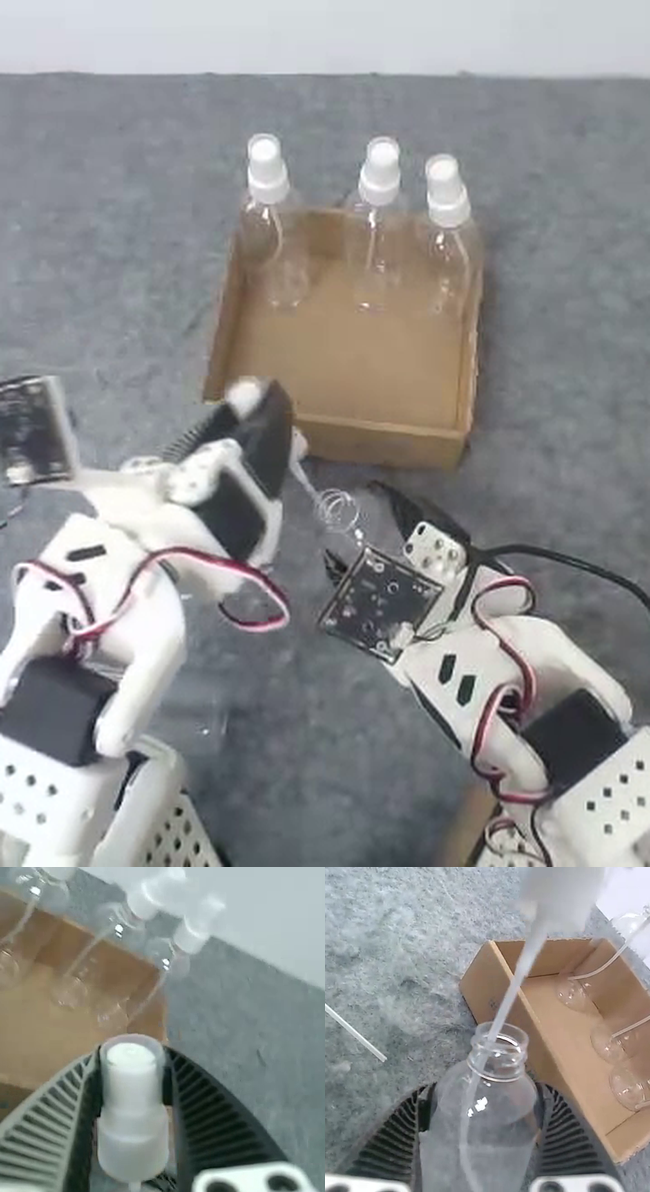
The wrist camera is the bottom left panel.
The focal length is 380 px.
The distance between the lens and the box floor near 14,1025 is 11.5 in.
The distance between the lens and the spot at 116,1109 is 4.9 in.
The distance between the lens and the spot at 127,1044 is 5.2 in.
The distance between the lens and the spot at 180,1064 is 5.0 in.
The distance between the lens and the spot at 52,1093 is 4.3 in.
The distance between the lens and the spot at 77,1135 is 3.7 in.
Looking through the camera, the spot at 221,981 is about 21.3 in away.
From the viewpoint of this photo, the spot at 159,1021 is 12.6 in away.
